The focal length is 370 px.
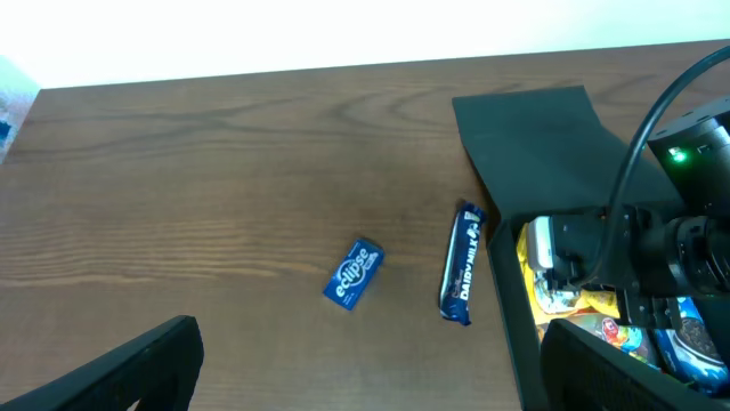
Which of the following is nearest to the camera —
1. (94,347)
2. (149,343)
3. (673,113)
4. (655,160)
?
(149,343)

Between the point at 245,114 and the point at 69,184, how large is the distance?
277 mm

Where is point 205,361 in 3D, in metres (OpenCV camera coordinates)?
(-0.183, 0.175, 0.416)

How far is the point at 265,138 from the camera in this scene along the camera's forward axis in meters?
0.556

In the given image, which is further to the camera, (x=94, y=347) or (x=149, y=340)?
(x=94, y=347)

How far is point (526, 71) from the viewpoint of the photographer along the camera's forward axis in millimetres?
583

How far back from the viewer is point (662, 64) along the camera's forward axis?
22.49 inches

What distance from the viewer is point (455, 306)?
1.307 feet

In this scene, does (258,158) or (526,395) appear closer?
(526,395)

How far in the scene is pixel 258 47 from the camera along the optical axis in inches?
23.53

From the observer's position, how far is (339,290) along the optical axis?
420mm

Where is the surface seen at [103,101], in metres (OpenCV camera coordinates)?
(-0.447, -0.177, 0.619)

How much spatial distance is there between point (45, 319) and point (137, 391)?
52.7 cm

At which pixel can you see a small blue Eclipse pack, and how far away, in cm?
[353,274], 42.7 cm

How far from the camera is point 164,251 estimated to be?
48.2 cm

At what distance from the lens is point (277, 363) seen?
1.346 feet

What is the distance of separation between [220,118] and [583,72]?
57.3 cm

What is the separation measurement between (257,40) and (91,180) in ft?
1.075
